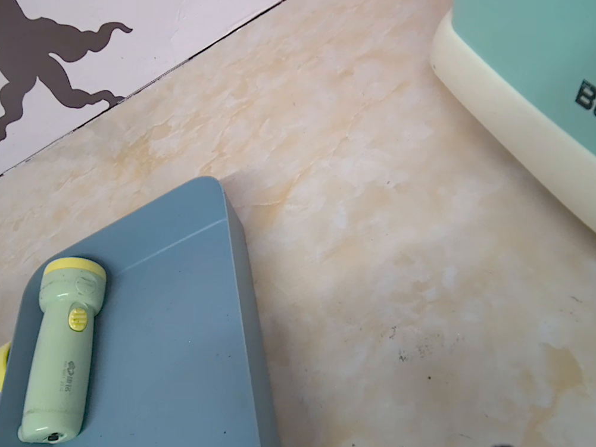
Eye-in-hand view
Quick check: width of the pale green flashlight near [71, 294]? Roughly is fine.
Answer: Somewhere near 4cm.
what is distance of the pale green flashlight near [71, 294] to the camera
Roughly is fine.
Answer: I'd estimate 30cm.
